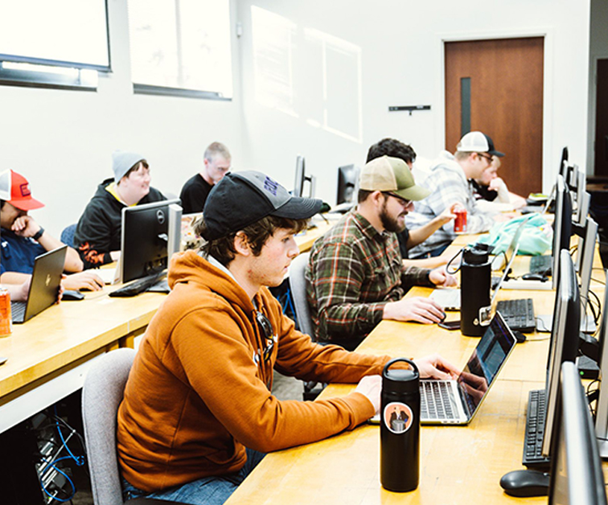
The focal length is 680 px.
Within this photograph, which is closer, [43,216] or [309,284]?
[309,284]

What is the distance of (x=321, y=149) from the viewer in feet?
24.3

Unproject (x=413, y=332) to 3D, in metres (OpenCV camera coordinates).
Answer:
(0.36, 0.26, 2.24)

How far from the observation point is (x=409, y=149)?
3.31m

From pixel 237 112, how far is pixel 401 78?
183cm

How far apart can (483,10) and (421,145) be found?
4.72 ft

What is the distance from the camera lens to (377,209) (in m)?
2.61

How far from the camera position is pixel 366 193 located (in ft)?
8.64

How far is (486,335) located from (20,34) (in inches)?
154

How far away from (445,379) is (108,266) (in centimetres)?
243

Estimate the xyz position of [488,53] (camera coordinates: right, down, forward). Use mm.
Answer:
(1867, -2014, 6921)

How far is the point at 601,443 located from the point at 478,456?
0.25m

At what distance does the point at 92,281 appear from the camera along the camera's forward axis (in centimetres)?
310

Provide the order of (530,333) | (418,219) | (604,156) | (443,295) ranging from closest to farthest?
1. (530,333)
2. (443,295)
3. (418,219)
4. (604,156)

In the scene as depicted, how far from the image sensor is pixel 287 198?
5.24 feet

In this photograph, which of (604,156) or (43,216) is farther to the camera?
(604,156)

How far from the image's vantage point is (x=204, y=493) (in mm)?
1472

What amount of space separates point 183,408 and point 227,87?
6.31m

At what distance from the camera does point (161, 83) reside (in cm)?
612

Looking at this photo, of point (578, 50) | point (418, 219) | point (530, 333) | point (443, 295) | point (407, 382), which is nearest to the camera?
point (407, 382)

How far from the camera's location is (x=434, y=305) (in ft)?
7.81

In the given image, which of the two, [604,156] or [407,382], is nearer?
[407,382]

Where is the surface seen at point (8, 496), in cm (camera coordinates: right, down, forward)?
(-99, 82, 229)
